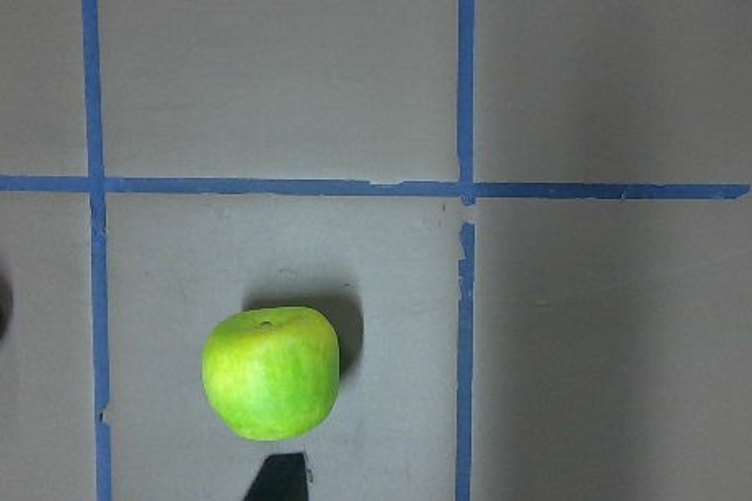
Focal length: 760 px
- How far apart sideways are the gripper tips and the lime-green apple at (271, 374), and in what direction? (in cm)
- left 13.2 cm
- How far is the lime-green apple at (271, 374) from where the picture was taken? (in cm)
- 43.4 cm
